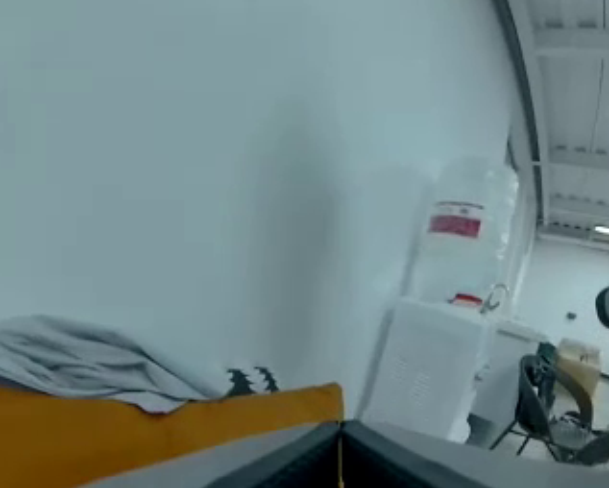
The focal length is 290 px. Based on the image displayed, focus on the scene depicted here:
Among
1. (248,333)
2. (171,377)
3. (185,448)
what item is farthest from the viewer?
(248,333)

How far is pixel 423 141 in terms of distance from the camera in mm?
934

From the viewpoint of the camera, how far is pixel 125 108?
35.6 cm

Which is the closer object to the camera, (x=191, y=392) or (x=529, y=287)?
(x=191, y=392)

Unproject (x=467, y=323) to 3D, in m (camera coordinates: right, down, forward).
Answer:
(0.447, 0.214, 0.698)

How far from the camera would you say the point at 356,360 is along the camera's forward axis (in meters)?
0.841

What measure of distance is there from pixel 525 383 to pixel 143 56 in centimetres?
165.2

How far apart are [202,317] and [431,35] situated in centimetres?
115.3

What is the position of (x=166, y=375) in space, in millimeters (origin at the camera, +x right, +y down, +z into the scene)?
(-182, 165, 338)

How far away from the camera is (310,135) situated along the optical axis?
1.936 feet

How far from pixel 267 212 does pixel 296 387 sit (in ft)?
1.434

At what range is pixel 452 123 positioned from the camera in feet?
3.579

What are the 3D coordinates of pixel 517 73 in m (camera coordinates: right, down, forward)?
(1.814, -1.570, 2.004)

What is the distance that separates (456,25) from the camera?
1.023m

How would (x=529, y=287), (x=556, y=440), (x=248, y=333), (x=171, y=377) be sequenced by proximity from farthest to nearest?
(x=529, y=287)
(x=556, y=440)
(x=248, y=333)
(x=171, y=377)

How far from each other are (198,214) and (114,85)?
0.725 ft

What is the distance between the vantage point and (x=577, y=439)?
834 mm

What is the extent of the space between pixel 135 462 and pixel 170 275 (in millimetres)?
266

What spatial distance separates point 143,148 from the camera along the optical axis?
382mm

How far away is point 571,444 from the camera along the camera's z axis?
2.600ft

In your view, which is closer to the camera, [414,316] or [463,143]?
[414,316]

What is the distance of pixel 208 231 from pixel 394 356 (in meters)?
0.680

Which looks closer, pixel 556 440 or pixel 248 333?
pixel 248 333
